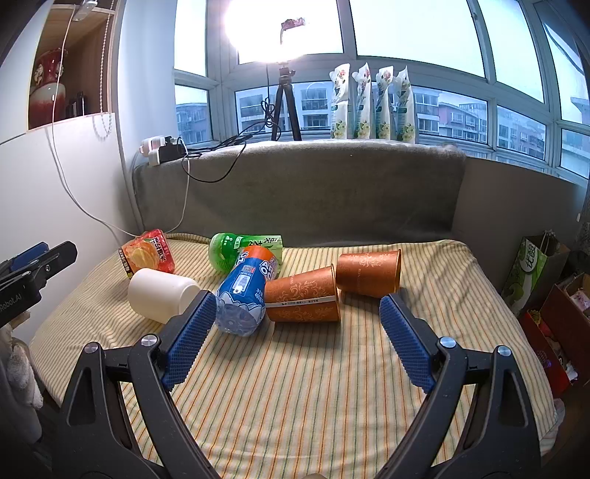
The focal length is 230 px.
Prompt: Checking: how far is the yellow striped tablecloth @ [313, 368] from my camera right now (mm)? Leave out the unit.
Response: 208

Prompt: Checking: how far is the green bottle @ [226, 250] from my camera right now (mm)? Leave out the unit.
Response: 353

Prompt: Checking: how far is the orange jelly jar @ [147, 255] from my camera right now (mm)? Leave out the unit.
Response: 334

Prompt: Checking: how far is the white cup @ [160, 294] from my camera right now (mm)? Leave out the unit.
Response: 242

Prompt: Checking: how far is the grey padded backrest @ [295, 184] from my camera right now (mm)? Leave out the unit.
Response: 457

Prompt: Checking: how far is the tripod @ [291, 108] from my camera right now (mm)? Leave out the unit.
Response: 491

